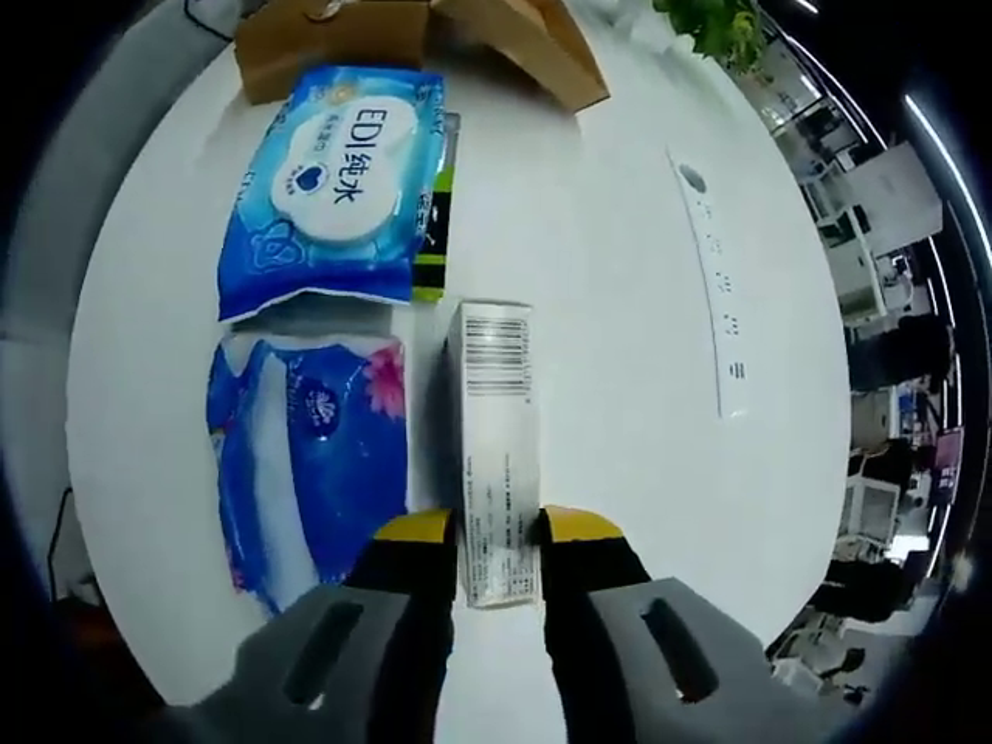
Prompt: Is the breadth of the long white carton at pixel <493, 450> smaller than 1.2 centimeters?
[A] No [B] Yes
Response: A

